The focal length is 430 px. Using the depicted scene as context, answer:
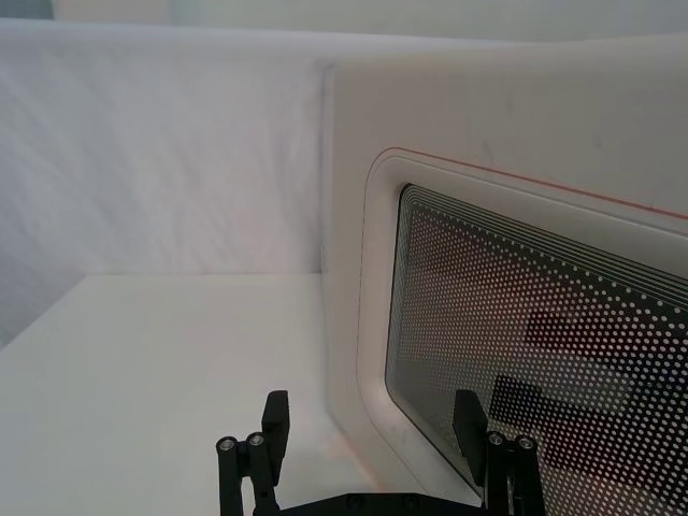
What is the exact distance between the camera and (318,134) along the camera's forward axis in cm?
51.2

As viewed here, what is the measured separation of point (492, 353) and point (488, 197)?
6.8 cm

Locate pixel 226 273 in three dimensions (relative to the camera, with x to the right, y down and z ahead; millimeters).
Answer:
(-162, 21, 568)

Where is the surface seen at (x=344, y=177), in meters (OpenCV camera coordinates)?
(-0.002, -0.045, 0.239)

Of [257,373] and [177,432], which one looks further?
[257,373]

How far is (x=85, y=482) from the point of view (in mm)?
281

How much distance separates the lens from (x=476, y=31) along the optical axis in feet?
1.941

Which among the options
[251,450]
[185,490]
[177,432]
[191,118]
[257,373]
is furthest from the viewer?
[191,118]

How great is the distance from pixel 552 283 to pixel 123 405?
33.7 cm

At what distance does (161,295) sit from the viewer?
505mm

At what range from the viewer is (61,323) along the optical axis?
0.441 metres

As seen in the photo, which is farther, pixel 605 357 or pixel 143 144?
pixel 143 144

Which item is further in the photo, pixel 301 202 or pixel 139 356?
pixel 301 202

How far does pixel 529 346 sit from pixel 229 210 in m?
0.444

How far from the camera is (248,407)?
349 mm

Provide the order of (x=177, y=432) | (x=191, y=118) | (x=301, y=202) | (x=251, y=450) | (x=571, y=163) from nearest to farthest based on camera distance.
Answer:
(x=571, y=163) < (x=251, y=450) < (x=177, y=432) < (x=191, y=118) < (x=301, y=202)

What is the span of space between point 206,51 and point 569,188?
446mm

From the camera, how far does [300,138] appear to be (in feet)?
1.677

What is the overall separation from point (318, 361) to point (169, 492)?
167mm

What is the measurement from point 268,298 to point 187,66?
0.902 feet

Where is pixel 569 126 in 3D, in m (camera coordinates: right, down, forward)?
(0.067, -0.040, 0.128)

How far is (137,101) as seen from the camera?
1.553ft

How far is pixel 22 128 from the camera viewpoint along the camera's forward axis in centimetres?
47.1
